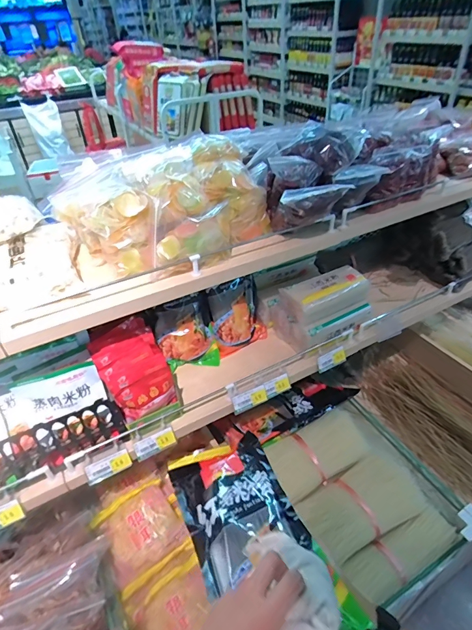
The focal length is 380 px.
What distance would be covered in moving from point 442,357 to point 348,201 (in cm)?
70.2

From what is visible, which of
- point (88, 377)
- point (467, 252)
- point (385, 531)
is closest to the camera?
point (88, 377)

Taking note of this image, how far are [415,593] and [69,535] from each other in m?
0.669

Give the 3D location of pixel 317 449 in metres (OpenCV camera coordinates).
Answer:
(0.187, 0.309, 0.868)

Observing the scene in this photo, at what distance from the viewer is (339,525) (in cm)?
78.7

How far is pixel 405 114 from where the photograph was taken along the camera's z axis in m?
1.192

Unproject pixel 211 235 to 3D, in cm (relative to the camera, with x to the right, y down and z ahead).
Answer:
(-4.6, -14.9, 71.0)

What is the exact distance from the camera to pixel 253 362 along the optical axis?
913 mm

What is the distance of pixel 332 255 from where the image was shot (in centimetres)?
123.4

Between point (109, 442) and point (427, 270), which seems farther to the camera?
point (427, 270)

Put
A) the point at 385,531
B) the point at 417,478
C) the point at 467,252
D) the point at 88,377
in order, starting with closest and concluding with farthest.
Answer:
the point at 88,377 → the point at 385,531 → the point at 417,478 → the point at 467,252

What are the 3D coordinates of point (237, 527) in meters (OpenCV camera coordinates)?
(0.002, 0.275, 0.488)

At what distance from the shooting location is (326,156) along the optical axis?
79.9 centimetres

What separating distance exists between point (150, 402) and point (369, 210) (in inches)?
25.85

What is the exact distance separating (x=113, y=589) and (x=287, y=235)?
798 mm

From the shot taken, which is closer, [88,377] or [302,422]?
[88,377]

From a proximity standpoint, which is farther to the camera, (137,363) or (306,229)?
(306,229)

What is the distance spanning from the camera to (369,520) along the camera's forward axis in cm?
78.4

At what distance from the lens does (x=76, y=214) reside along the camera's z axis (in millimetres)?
707

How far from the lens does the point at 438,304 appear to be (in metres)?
1.091

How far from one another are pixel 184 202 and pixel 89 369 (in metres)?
0.356

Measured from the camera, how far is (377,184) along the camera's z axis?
33.20 inches

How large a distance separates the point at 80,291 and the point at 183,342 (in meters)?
0.261
